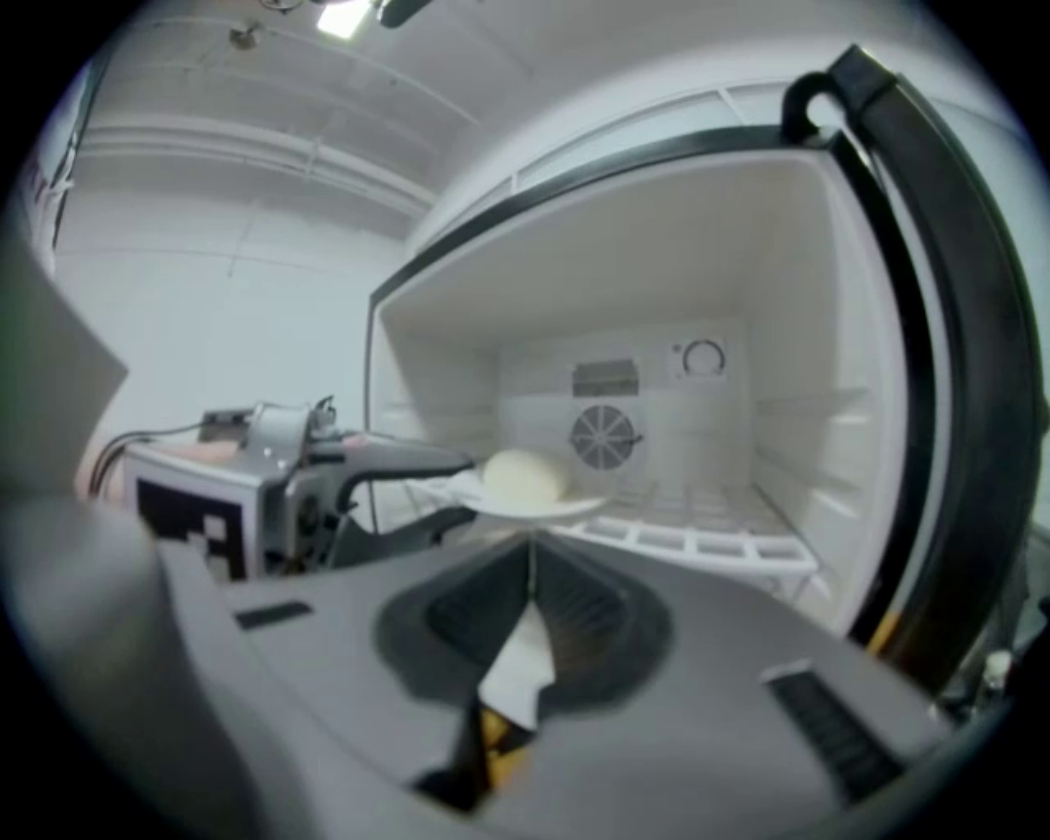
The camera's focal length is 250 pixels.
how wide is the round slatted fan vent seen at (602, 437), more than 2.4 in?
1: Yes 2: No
1

